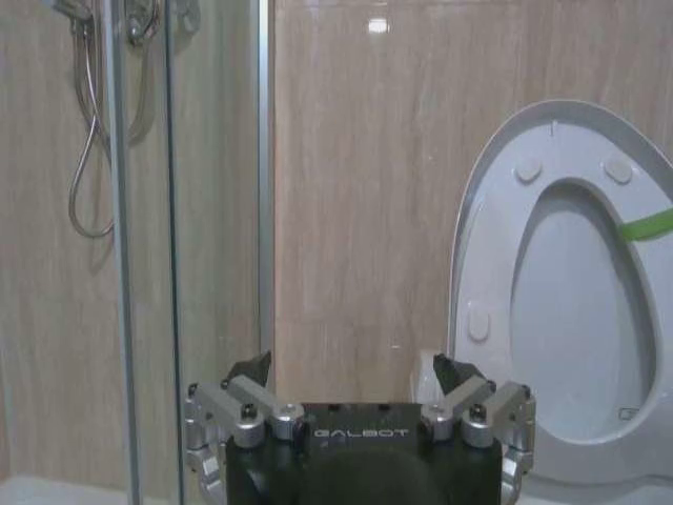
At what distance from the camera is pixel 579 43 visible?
762mm

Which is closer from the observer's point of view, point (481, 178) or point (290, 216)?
point (481, 178)

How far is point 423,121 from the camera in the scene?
0.819m

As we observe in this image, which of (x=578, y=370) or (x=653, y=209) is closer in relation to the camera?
(x=653, y=209)

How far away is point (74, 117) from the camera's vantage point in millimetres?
934

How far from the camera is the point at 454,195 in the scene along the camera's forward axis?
82.5 centimetres

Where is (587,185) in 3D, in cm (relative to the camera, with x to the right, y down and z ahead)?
(38.5, -8.6, 52.9)

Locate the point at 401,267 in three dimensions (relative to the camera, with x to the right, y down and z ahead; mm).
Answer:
(151, 17, 862)

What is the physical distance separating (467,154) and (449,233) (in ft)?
0.480

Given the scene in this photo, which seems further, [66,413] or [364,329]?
[66,413]

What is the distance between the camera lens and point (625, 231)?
1.664ft

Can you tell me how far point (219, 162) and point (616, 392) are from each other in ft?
2.831

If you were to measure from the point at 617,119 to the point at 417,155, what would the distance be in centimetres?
38.6

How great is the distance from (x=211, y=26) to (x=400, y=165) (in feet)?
1.668

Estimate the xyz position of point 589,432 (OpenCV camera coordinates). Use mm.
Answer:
(408, 214, 557)

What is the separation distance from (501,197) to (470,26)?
41.7 centimetres

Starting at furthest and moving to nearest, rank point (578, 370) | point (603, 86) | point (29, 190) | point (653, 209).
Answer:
point (29, 190)
point (603, 86)
point (578, 370)
point (653, 209)

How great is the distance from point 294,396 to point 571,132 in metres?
0.764

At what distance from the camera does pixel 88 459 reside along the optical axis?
1.015 m

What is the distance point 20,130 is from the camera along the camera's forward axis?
37.51 inches

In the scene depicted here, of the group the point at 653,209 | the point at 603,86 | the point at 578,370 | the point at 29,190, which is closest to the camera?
the point at 653,209

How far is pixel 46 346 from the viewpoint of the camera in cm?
100.2

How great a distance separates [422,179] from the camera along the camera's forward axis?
2.730 feet
